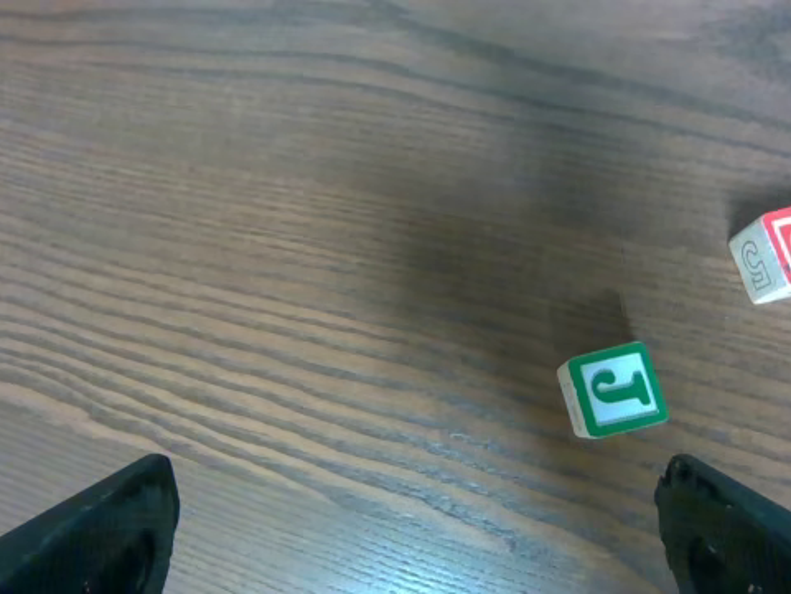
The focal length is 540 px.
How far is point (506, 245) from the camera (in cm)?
24.5
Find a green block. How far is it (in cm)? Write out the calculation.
Position in the image: (608, 380)
Edges: (601, 352), (623, 431)
Size in the image = √((623 - 601)² + (431 - 352)²) = 82 px
Real size ≈ 2.9 cm
Distance = focal length × real size / size in the image = 540 × 2.9 / 82 = 19.1 cm
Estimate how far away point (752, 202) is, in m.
0.235
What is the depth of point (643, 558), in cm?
20.9
